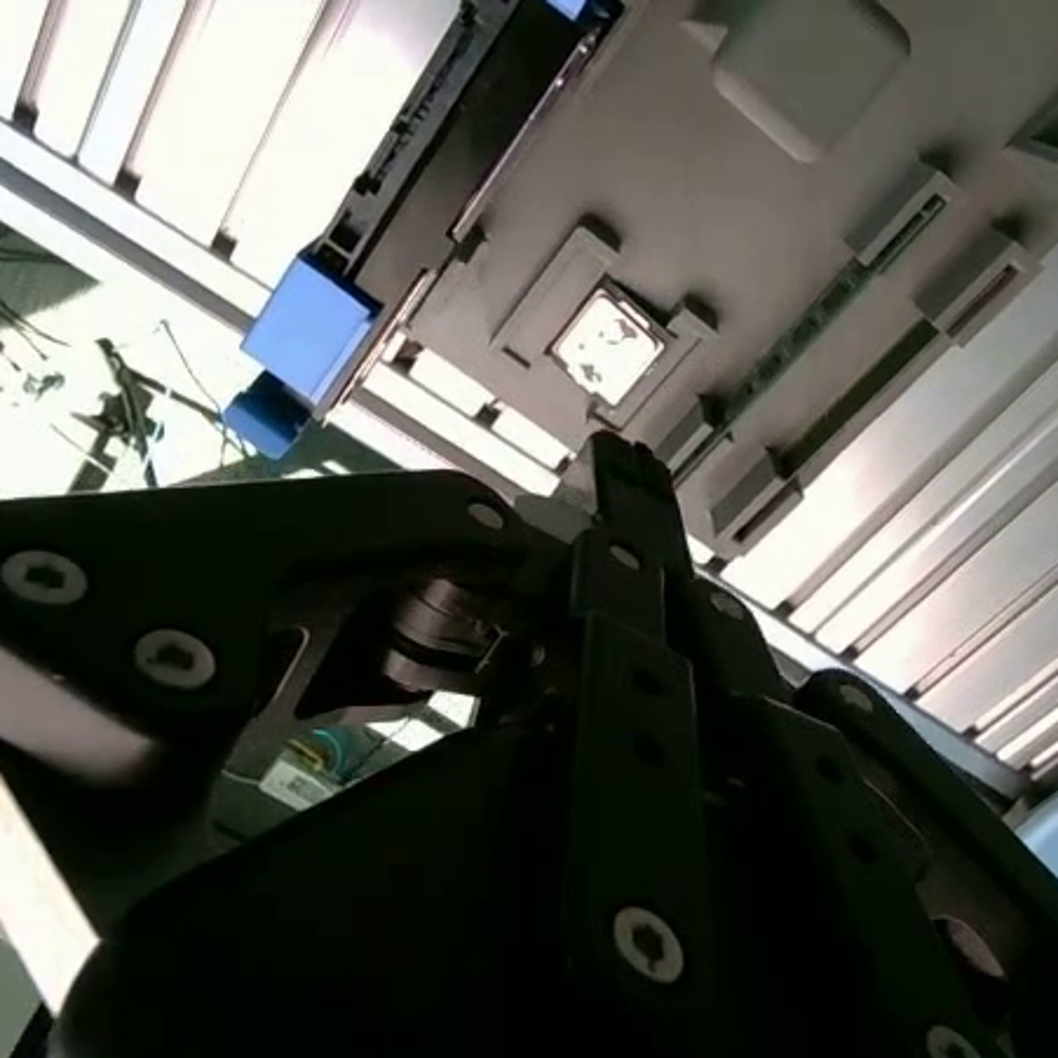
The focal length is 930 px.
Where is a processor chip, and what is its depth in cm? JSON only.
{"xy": [611, 346], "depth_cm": 34.5}
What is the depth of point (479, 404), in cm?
37.8
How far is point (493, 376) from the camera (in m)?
0.363
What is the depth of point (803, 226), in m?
0.324
